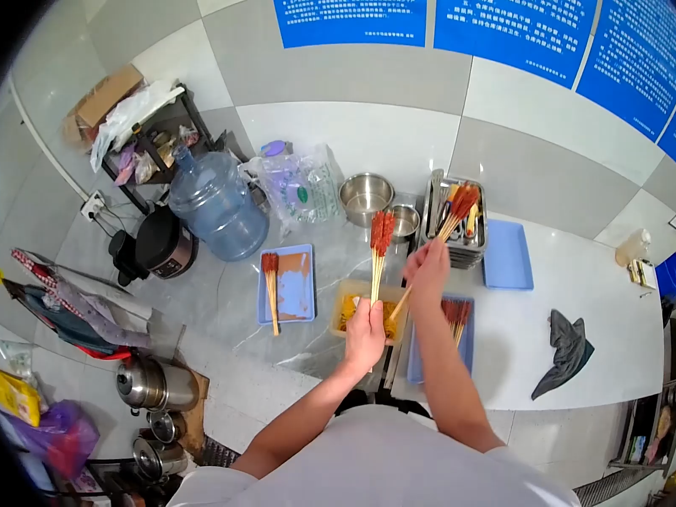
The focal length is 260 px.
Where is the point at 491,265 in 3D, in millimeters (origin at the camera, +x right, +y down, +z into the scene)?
(521, 40, 781)

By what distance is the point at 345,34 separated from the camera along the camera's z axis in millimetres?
502

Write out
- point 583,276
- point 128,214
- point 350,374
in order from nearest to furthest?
1. point 350,374
2. point 583,276
3. point 128,214

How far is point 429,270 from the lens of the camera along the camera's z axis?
419 mm

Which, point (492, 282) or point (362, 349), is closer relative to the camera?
point (362, 349)

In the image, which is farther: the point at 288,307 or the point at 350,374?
the point at 288,307

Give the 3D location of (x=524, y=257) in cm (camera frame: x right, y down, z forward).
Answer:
(67.2, 1.3, 76.8)

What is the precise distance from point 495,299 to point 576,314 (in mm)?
384

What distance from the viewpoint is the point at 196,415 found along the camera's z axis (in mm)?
1372

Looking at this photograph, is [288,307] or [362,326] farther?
[288,307]

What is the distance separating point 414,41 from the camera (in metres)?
0.470

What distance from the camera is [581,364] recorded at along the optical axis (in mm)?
551

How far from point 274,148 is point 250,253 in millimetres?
422

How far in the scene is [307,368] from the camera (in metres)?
0.779

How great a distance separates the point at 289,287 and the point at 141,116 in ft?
2.782

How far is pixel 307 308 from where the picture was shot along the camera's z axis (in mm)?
844

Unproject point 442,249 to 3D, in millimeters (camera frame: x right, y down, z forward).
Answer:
(185, -8, 440)

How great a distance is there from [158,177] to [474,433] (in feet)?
4.264

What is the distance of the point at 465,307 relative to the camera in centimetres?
72.2

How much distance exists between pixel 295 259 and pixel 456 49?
0.850m

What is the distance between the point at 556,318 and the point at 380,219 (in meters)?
0.758

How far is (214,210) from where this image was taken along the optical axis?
0.957m

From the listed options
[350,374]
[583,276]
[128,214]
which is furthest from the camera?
[128,214]
